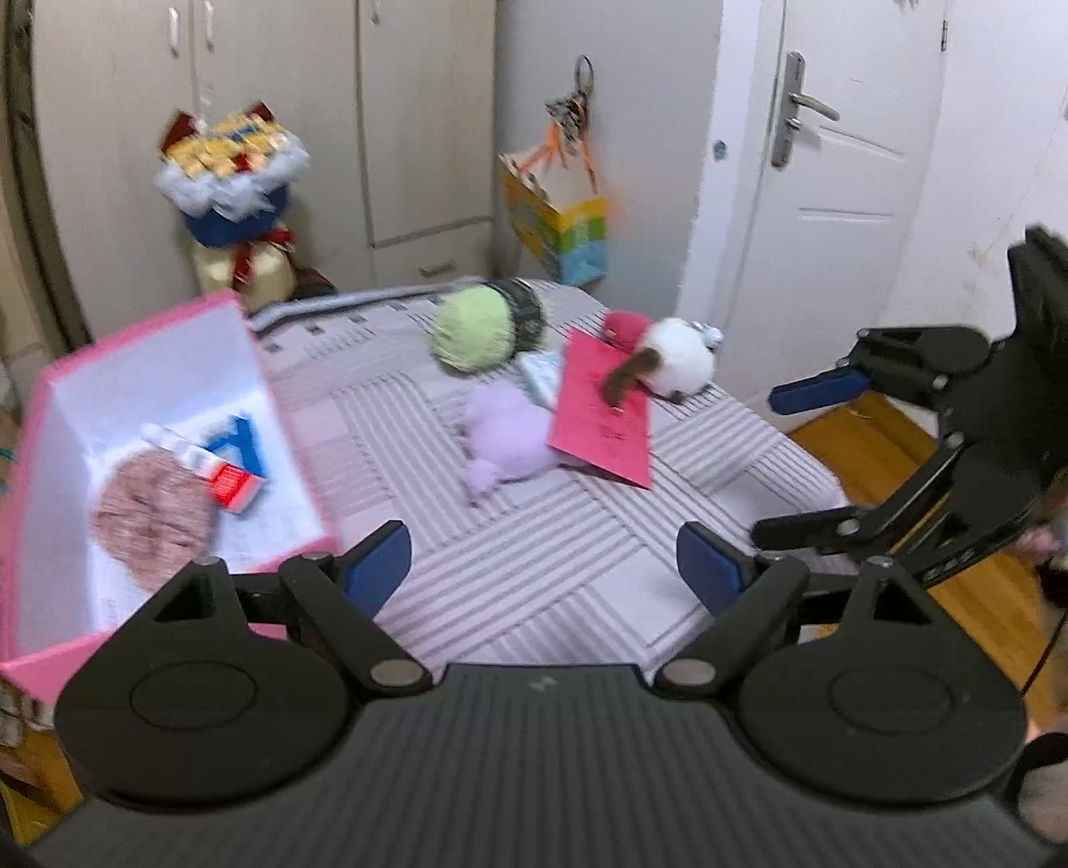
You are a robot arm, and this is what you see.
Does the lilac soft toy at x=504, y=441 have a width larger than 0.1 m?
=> No.
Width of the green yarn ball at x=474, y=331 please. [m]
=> About 0.111 m.
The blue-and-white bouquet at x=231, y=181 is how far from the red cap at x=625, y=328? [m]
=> About 0.628 m.
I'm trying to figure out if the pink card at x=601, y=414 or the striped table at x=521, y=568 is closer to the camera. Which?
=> The striped table.
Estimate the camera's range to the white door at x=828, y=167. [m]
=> About 0.817 m.
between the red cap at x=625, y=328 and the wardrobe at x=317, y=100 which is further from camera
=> The wardrobe.
